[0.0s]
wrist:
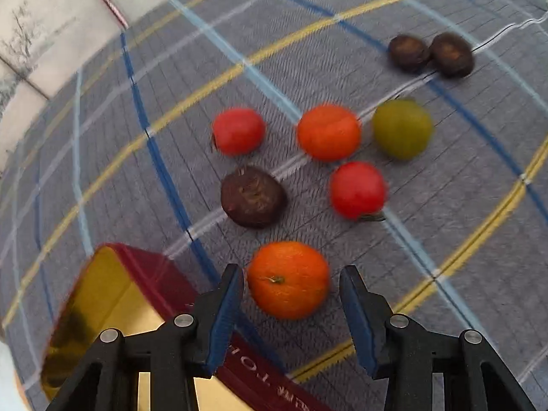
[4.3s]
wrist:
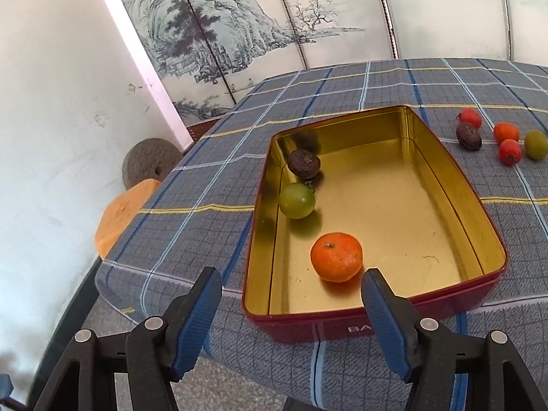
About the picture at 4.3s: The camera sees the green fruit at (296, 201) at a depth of 25 cm.
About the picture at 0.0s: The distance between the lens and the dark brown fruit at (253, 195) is 14 cm.
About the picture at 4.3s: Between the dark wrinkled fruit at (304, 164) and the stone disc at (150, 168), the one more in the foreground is the dark wrinkled fruit.
